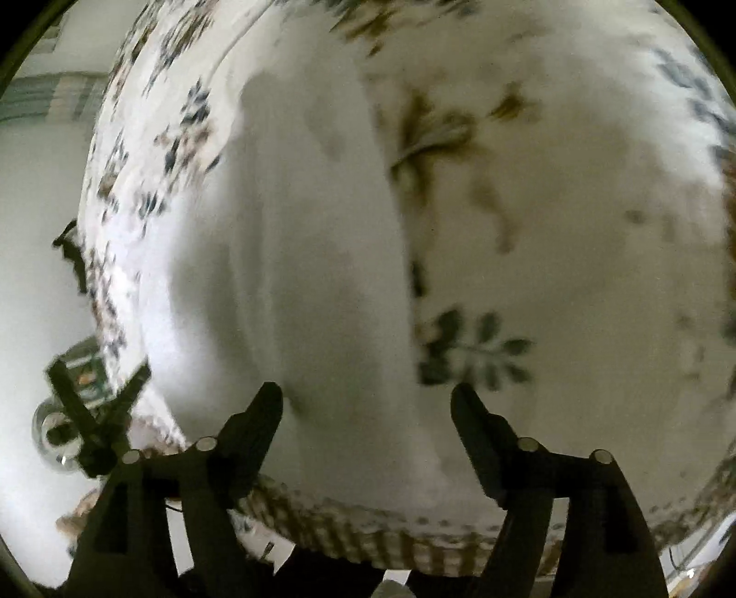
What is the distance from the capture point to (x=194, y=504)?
3.9 cm

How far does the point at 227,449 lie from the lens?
6.4 centimetres

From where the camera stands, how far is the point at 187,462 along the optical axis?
0.05m

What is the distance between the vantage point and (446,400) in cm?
11.2

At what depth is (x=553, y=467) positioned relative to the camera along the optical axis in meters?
0.05
